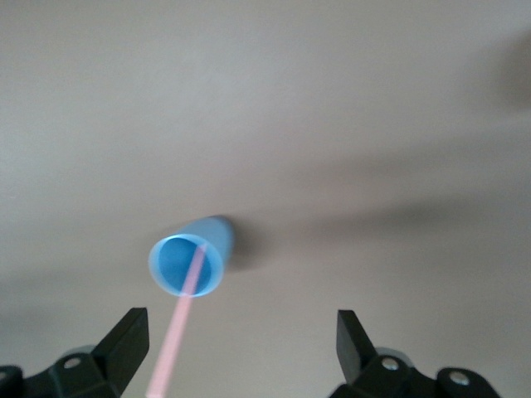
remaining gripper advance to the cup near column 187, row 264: 0.27m
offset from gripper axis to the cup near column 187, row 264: 0.09m left / 0.06m down
